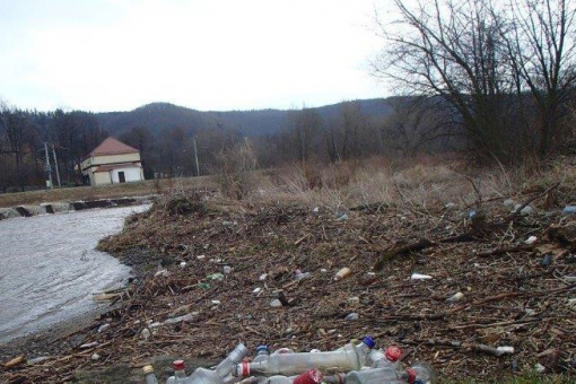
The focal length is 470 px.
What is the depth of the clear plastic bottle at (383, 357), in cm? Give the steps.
Endpoints: (368, 357), (402, 355)
Real span ~ 17.5 cm
Span in pixels = sqrt((402 - 368)**2 + (357 - 355)**2) = 34 px
Distance from the camera = focal length * real span / span in pixels = 470 * 17.5 / 34 = 241.9 cm
